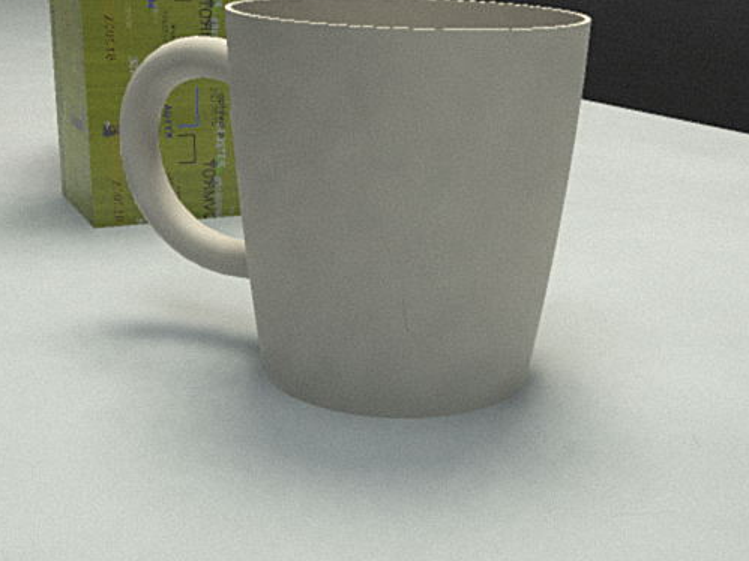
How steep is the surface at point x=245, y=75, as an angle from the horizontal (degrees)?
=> 87 deg
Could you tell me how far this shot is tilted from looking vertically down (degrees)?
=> 72 deg
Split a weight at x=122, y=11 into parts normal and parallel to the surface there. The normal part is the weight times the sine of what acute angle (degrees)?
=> 0 deg
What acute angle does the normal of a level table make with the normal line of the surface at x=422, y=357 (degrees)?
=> 83 deg
